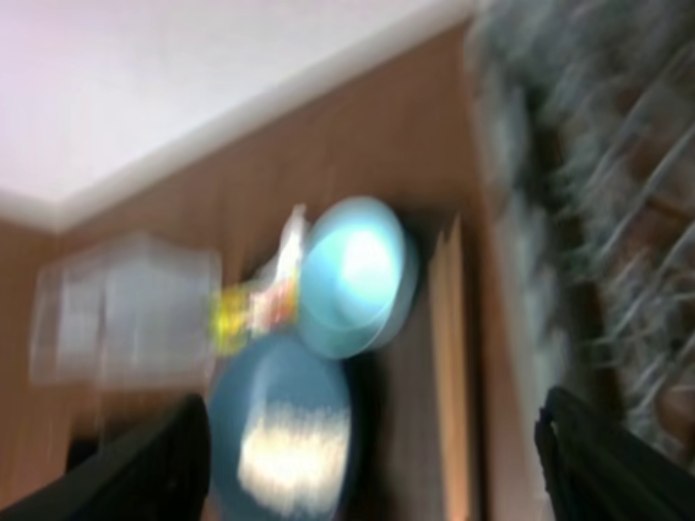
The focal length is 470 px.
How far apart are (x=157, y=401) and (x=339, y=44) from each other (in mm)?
526

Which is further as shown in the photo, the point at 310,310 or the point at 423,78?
the point at 423,78

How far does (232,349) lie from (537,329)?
0.37 metres

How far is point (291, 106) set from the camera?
1.979ft

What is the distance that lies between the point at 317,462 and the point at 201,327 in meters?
0.25

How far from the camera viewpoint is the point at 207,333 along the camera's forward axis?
60.3cm

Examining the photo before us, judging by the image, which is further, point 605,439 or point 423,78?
point 423,78

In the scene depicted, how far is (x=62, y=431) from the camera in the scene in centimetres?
82.7

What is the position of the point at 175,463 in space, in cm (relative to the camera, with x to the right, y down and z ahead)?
(-2.9, 3.4, 8.0)

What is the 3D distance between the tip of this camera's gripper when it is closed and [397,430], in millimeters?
335

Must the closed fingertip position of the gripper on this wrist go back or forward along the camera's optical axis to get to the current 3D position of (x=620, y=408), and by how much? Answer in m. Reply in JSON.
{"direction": "forward", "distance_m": 0.198}

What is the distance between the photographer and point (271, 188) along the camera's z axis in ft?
1.95

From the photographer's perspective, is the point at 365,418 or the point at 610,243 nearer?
the point at 610,243

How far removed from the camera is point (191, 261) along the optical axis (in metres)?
0.68

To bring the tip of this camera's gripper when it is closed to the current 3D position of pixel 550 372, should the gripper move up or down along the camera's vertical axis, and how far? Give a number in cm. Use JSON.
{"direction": "down", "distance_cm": 2.7}

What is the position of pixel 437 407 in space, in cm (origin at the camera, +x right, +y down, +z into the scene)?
(7.5, 12.2, 38.8)

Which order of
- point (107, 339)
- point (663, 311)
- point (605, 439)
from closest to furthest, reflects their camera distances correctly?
point (605, 439) < point (663, 311) < point (107, 339)

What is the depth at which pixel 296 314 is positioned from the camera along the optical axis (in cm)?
46.0

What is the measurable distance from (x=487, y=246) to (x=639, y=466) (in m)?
0.34

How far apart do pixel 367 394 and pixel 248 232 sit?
275 millimetres

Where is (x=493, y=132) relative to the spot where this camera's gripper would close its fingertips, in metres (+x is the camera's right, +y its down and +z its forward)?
(0.091, -0.117, 0.205)

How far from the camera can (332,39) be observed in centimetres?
52.9

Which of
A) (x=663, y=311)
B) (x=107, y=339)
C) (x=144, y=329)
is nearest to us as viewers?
(x=663, y=311)

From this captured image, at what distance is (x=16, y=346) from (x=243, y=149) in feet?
2.22

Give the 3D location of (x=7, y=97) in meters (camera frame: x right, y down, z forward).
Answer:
(-0.457, -0.220, 0.644)

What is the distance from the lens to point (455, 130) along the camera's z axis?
43.6 centimetres

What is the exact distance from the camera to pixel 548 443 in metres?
0.09
